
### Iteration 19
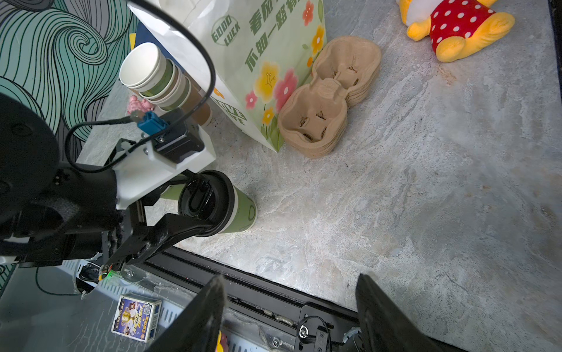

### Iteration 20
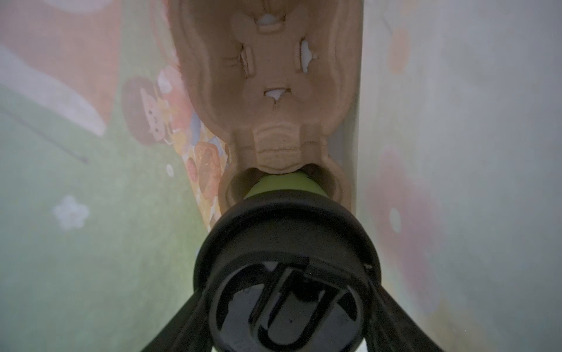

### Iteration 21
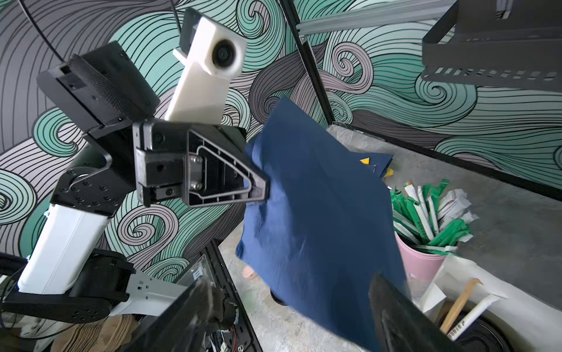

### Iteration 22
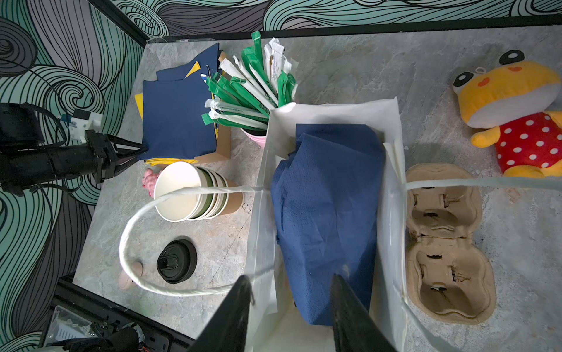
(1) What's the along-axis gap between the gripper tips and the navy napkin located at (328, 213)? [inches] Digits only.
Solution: 3.1
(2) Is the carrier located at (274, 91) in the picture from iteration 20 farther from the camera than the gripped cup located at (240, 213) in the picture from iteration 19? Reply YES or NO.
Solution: NO
